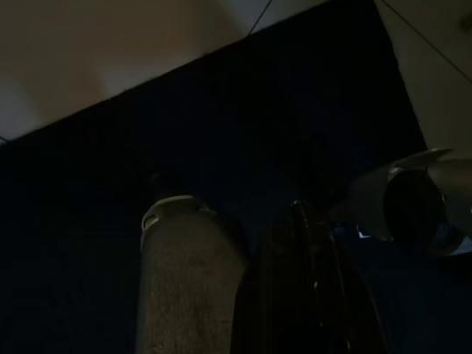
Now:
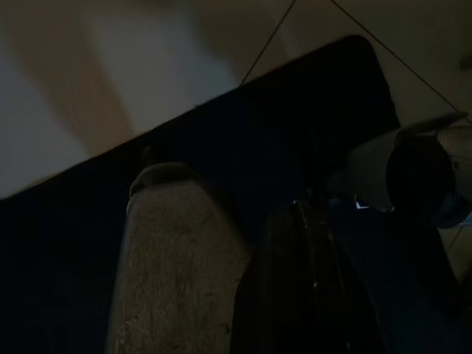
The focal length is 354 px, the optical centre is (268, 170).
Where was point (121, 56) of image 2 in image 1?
[136, 3]
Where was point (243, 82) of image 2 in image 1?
[251, 32]
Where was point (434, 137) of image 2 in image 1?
moved
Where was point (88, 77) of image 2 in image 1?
[105, 20]
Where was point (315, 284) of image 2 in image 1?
on the gripper
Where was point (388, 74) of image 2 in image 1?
[391, 30]
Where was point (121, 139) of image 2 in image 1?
[135, 80]
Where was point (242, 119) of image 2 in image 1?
[251, 66]
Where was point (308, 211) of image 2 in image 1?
on the gripper
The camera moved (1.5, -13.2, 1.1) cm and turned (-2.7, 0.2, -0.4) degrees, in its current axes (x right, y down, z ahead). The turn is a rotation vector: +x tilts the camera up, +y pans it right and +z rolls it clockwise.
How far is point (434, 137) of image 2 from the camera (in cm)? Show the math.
Match in image 1: it moved, so can't triangulate
Depth ≈ 31.9 cm
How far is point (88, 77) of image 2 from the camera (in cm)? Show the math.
Match in image 1: (105, 20)
Lens distortion: small
Without the rotation = (105, 20) rotated by (2.7, -0.2, 0.4) degrees = (101, -2)
Shift in y = -2 - 77 = -79 px
Pixels from centre = -2 - 170 = -172 px
Depth = (focal length * move down - pixels from centre * move ahead) / shift = (354 * (-13.2) - (-172) * 1.1) / (-79) = (-4672.8 - (-189.2)) / (-79) = -4483.6 / (-79) = 56.8 cm
